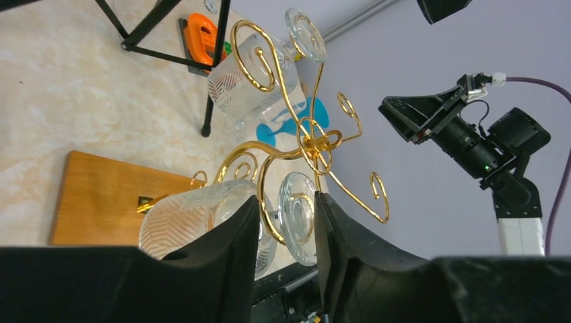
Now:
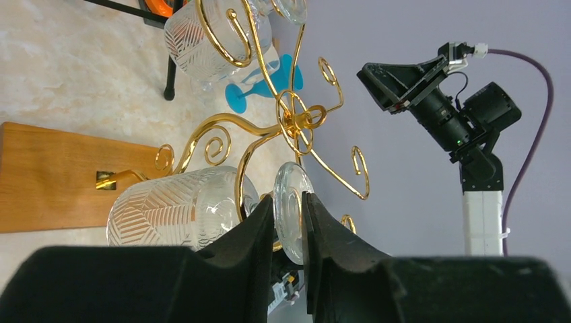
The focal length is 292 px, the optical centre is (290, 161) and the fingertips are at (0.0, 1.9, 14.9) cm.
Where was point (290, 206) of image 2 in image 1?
[295, 211]
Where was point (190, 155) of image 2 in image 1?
[221, 178]
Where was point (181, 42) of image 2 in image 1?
[221, 87]
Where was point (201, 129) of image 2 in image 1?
[232, 156]
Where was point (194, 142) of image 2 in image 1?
[225, 168]
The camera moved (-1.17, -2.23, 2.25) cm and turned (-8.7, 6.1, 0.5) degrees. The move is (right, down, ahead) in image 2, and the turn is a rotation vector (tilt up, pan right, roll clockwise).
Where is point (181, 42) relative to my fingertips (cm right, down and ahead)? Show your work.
In image 1: (221, 87)
Lens distortion: small
With the camera's turn undone = (221, 87) rotated by (8.7, -6.1, -0.5) degrees = (182, 35)
Shift in y = 35 - 42 = -7 px, too small to triangulate
Estimated depth ≈ 25.7 cm
Right of the camera ≈ -9.7 cm
Down from the camera ≈ -10.6 cm
From the fingertips = (right, down, depth) - fingertips = (-9.7, -10.6, 25.7) - (0.0, 1.9, 14.9) = (-9.7, -12.5, 10.8) cm
Between the fingers? no
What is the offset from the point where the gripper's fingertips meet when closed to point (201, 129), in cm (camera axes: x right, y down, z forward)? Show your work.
In image 1: (232, 156)
Lens distortion: small
With the camera's turn undone = (232, 156) rotated by (8.7, -6.1, -0.5) degrees = (197, 111)
Shift in y = 111 - 129 = -18 px
Pixels from centre = 111 - 161 = -50 px
Depth = (focal length · move down - pixels from centre · move ahead) / shift = (292 · (-2.23) - (-50) · 2.25) / (-18) = (-651.16 - (-112.5)) / (-18) = -538.66 / (-18) = 29.9 cm
Right of the camera = (x - centre x) · depth / focal length = (201 - 290) · 29.9 / 292 = -9.1 cm
Down from the camera = (y - centre y) · depth / focal length = (129 - 161) · 29.9 / 292 = -3.3 cm
From the fingertips = (right, down, depth) - fingertips = (-9.1, -3.3, 29.9) - (0.0, 1.9, 14.9) = (-9.1, -5.2, 15.0) cm
Between the fingers? no
